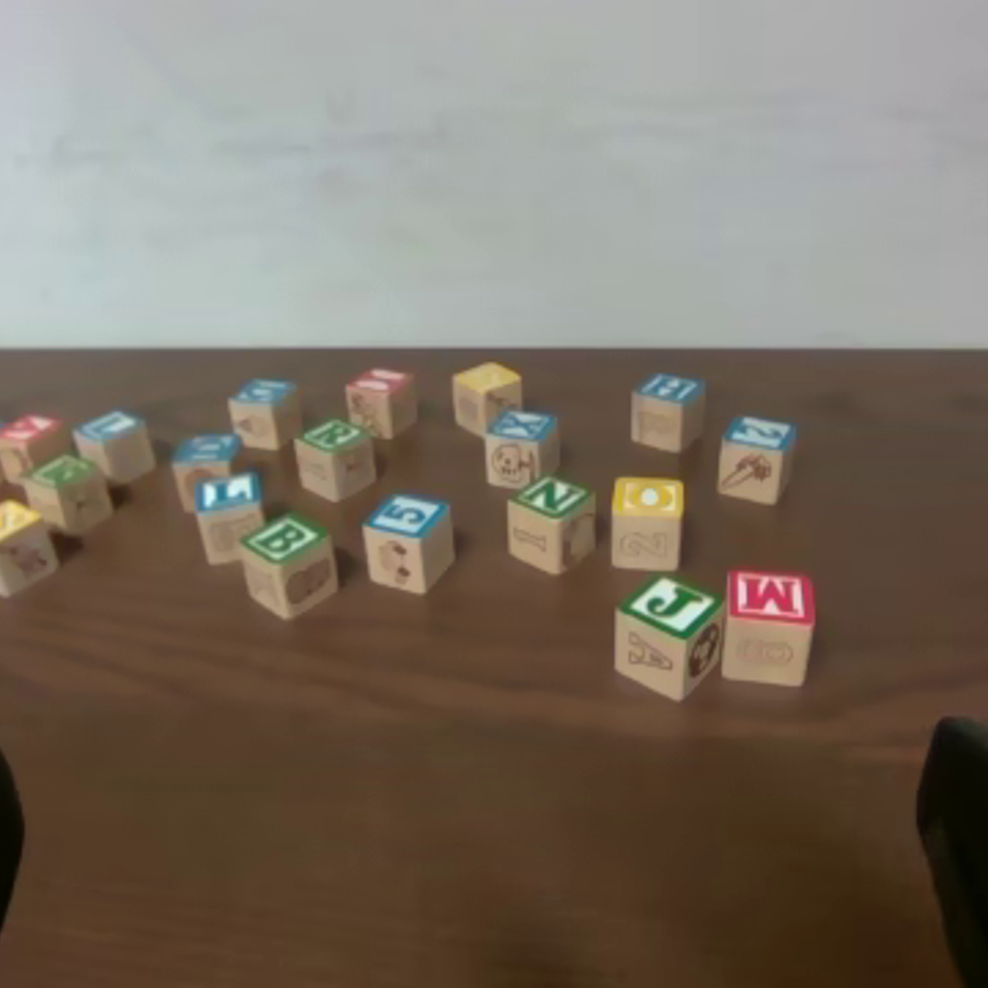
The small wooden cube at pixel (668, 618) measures 0.042 m across.
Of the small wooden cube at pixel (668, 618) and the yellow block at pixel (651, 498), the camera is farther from the yellow block.
